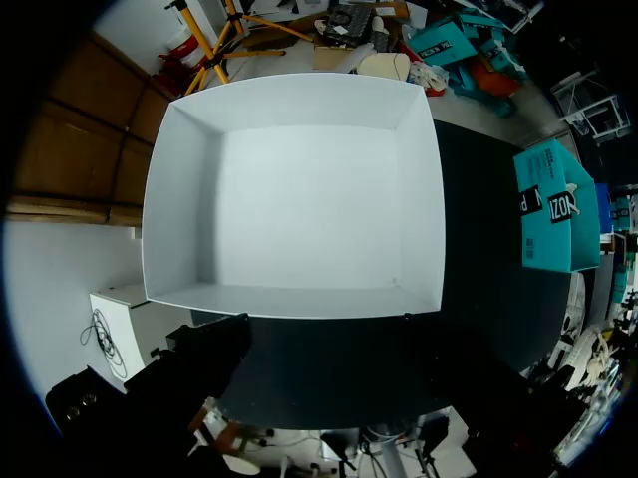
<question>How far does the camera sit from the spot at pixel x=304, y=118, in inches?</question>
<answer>about 12.3 in</answer>
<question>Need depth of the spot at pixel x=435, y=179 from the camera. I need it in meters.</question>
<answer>about 0.214 m</answer>
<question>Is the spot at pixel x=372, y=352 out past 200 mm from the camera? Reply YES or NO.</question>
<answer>YES</answer>
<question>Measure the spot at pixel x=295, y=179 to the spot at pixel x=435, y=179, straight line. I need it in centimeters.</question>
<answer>about 22.1 cm</answer>
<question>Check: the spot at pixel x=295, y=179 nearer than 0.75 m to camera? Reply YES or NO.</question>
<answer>YES</answer>
